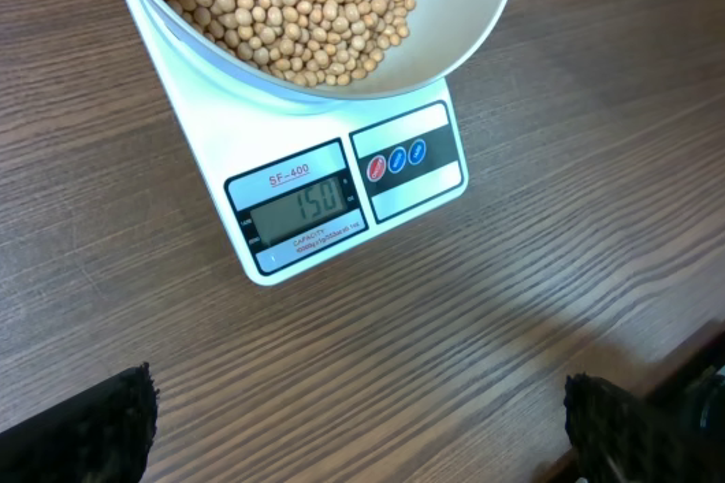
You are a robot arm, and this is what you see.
How long is the display physically? Tell me briefly.
Roughly 4.9 centimetres.
How far from the camera would you say the display is? Tell me briefly.
Estimated at 23.9 centimetres.
Ignore everything else; how wide is the display? Tell me briefly.
2.1 centimetres or so.
